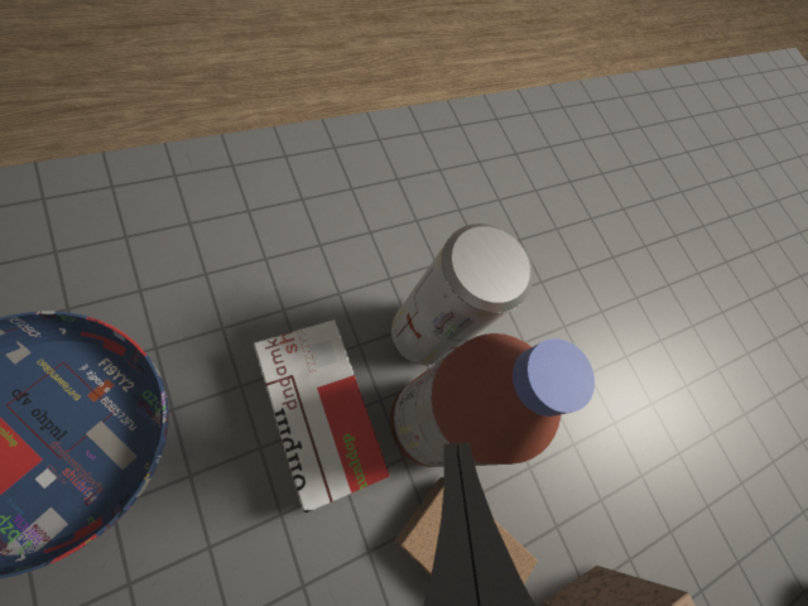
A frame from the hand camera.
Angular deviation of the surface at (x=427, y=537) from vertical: 90°
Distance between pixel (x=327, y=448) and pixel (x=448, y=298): 4.9 inches
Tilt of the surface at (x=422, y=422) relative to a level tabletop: 90°
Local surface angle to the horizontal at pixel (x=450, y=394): 60°
